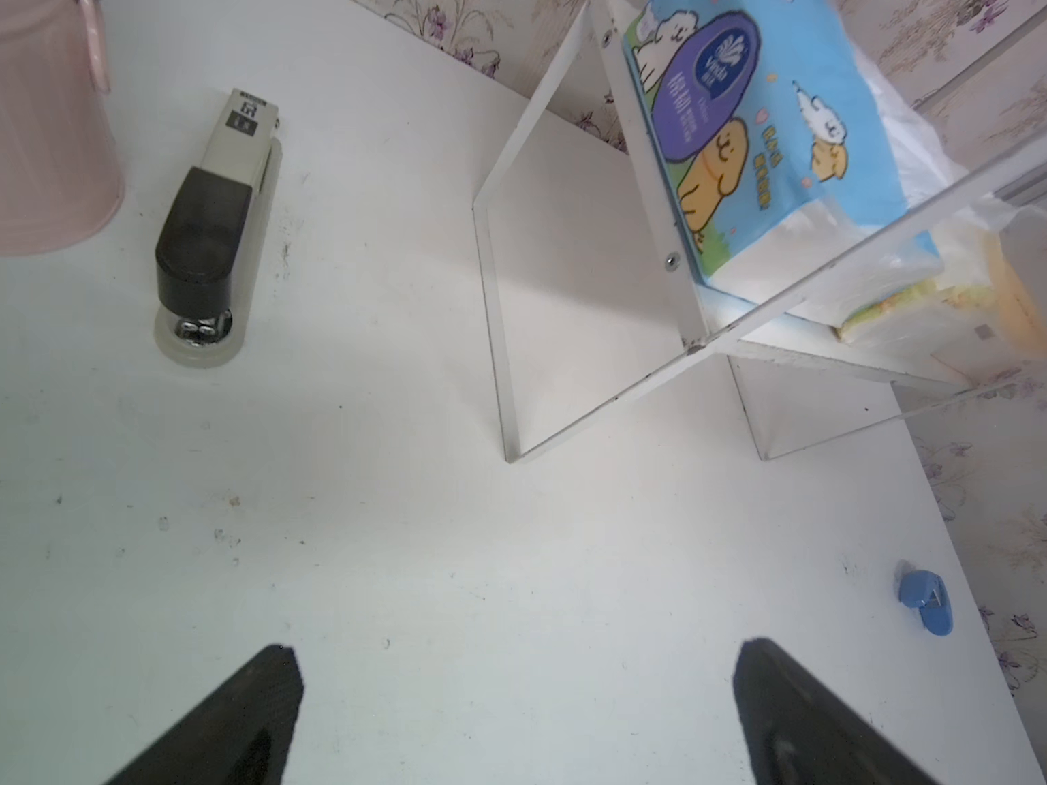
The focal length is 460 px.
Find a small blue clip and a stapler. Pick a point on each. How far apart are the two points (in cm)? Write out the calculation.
Small blue clip: pixel (922, 591), depth: about 47.4 cm
Stapler: pixel (214, 231), depth: about 20.2 cm
Gap in the image plane: about 60.6 cm
Depth gap = 47.4 - 20.2 = 27.2 cm
Distance = sqrt(gap in the image plane^2 + depth gap^2) = sqrt(60.6^2 + 27.2^2) = 66.4 cm
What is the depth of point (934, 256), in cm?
18.1
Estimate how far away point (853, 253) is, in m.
0.133
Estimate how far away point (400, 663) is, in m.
0.228
